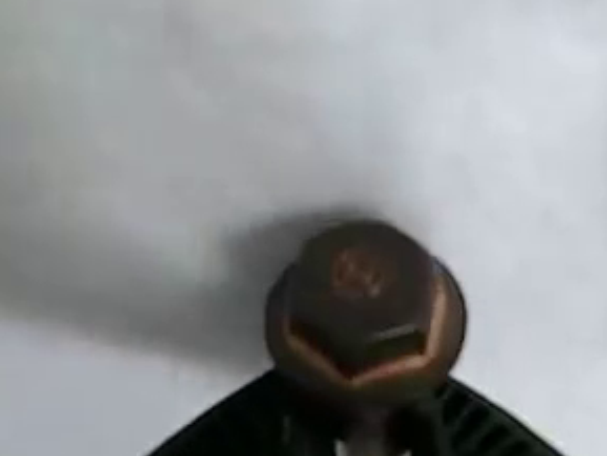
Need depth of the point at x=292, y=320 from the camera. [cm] 10.6 centimeters.
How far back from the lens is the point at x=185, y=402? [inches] 5.5 inches.
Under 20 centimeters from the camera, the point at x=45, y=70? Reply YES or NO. YES.
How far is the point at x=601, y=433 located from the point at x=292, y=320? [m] 0.063 meters.
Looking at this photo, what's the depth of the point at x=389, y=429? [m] 0.116 meters.
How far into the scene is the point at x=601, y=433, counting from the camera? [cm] 14.1 centimeters.
